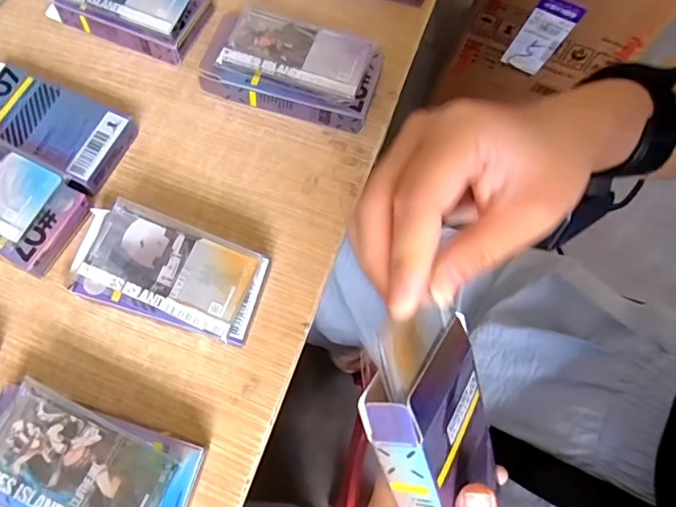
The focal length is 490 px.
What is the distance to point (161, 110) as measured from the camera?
36.2 cm

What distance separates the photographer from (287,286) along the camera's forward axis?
32.4cm

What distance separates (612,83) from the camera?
26.3 cm

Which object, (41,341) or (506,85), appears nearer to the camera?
(41,341)

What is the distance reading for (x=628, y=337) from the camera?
0.42 metres

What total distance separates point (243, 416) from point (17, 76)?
29.5cm

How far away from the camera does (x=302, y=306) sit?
32.0 cm

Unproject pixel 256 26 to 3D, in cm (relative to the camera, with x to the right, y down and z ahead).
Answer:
(-6.2, -16.8, 36.1)

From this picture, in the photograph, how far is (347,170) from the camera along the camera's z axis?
36.0 centimetres

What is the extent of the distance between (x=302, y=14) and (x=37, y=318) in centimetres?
31.9

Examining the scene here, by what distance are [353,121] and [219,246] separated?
0.14 metres

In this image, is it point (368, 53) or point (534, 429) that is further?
point (534, 429)

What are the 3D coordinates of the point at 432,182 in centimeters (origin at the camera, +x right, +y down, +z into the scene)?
(3.2, -2.5, 17.5)

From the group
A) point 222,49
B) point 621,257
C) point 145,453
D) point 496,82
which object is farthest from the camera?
point 621,257

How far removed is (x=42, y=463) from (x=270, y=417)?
0.13 meters

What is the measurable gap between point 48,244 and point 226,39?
0.633ft

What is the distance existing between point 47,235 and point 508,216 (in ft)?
0.90

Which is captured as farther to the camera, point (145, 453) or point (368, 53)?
point (368, 53)

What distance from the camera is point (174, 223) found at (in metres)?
0.29

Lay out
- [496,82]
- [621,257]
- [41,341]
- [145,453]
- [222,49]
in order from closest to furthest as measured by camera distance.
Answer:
[145,453] → [41,341] → [222,49] → [496,82] → [621,257]

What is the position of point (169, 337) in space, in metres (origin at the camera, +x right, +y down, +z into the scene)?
(-0.110, 0.054, 0.302)

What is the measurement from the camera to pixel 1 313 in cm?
29.5

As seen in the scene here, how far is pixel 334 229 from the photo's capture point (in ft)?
1.12
